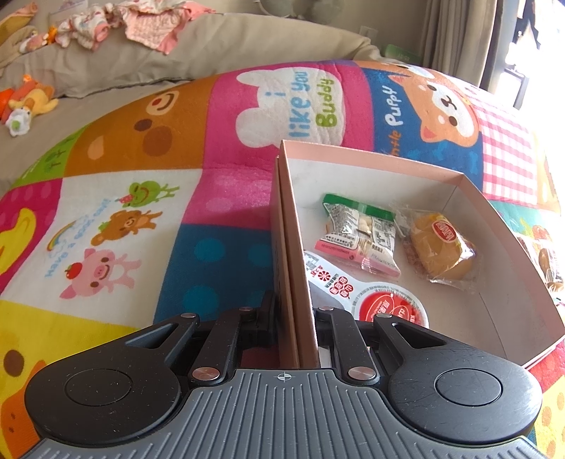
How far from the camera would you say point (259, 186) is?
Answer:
0.266 m
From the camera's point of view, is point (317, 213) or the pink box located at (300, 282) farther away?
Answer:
Point (317, 213)
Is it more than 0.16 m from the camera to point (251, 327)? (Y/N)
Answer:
N
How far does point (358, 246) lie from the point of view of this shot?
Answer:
0.194 m
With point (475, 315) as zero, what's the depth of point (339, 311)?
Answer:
-0.077 m
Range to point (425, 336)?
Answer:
0.072 m
